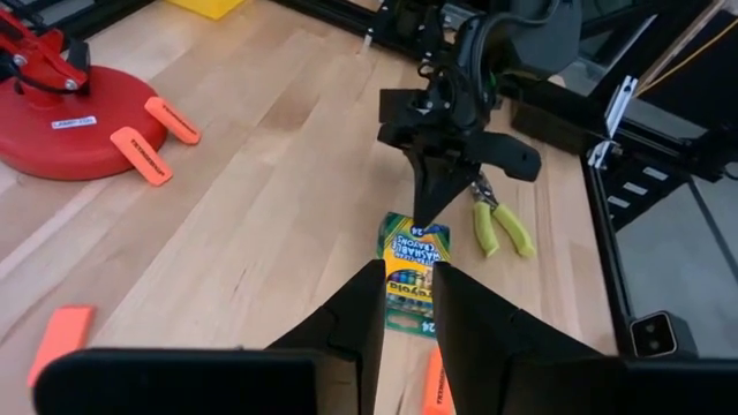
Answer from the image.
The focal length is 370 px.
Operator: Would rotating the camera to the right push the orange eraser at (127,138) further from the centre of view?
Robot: Yes.
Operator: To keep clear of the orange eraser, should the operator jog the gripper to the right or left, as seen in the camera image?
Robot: Right.
